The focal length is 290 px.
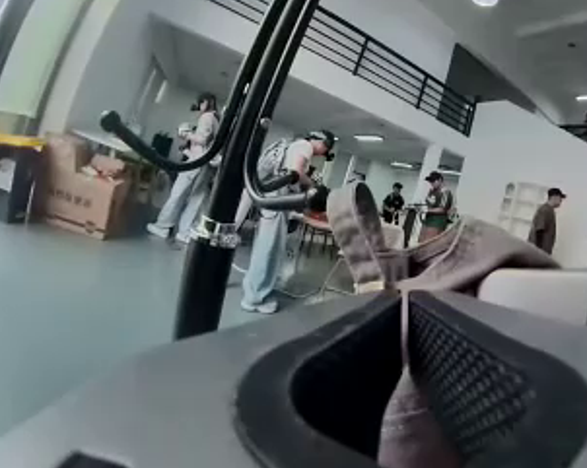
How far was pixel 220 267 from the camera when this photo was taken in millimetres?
336

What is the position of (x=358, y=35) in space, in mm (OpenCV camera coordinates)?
(881, -3179, 3981)

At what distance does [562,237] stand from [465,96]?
3.506 m

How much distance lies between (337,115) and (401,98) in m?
1.215

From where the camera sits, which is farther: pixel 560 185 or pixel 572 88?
pixel 572 88

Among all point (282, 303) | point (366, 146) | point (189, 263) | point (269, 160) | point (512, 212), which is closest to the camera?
point (189, 263)

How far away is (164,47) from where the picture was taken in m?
4.464

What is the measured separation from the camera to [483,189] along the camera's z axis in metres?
4.631

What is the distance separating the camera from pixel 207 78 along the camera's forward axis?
548.3 centimetres

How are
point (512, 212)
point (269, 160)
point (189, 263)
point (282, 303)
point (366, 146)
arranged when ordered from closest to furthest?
point (189, 263) < point (269, 160) < point (282, 303) < point (512, 212) < point (366, 146)

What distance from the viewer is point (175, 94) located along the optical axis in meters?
5.766

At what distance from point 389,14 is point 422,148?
2703mm

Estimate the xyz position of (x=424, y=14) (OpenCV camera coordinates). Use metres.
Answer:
(2.238, -4.077, 4.069)

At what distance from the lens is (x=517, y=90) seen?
5.012m

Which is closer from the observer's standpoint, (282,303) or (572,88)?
(282,303)

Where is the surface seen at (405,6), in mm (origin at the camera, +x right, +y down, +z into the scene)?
(1766, -4032, 3933)

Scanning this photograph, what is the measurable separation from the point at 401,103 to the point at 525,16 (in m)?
3.469

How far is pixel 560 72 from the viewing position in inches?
168.47

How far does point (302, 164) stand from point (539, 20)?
19.721ft

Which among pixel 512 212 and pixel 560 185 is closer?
pixel 560 185

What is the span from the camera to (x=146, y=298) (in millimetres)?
2026

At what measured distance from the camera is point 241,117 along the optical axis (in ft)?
0.957

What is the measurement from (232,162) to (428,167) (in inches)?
221.07
